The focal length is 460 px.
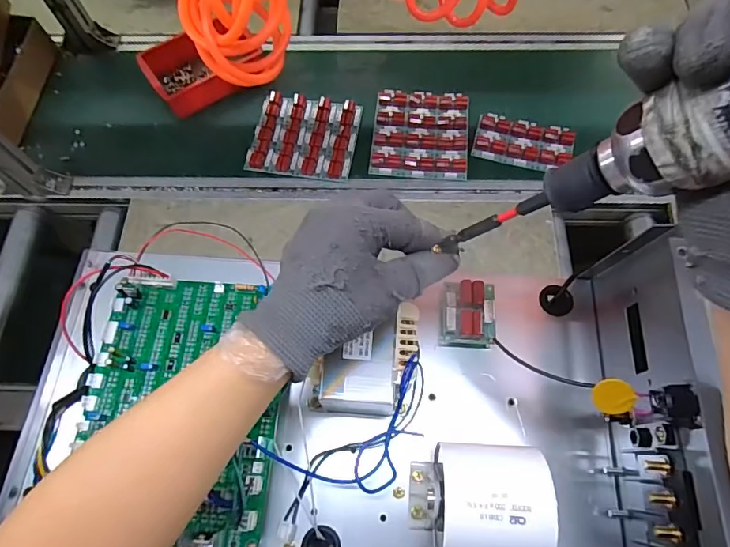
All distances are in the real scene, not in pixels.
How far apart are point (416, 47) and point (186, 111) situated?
1.510 ft

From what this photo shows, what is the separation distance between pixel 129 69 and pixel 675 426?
44.06 inches

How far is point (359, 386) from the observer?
325mm

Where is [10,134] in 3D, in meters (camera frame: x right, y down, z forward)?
(-0.640, -0.251, 0.829)

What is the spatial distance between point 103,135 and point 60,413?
0.65 m

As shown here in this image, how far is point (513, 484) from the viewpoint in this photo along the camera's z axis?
300mm

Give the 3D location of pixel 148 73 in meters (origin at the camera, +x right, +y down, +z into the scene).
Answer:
(-0.387, -0.356, 0.818)

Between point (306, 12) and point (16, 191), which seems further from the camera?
point (306, 12)

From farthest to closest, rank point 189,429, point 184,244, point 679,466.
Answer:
1. point 184,244
2. point 679,466
3. point 189,429

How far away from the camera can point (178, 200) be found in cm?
78.6

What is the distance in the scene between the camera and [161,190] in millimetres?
796

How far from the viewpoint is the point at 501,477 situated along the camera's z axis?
303mm

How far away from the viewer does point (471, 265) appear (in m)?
0.71

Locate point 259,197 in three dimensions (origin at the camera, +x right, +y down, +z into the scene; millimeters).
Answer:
(-181, -131, 786)

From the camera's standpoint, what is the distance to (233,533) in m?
0.34

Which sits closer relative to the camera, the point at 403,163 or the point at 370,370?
the point at 370,370

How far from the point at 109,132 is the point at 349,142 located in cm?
44.7

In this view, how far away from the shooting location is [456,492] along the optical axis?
30.0cm

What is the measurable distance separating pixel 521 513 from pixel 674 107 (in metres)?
0.25

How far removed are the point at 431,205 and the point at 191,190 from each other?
0.41m

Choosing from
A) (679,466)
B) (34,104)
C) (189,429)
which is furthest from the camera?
(34,104)

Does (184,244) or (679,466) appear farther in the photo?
(184,244)

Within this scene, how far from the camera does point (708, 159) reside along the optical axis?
0.15 metres
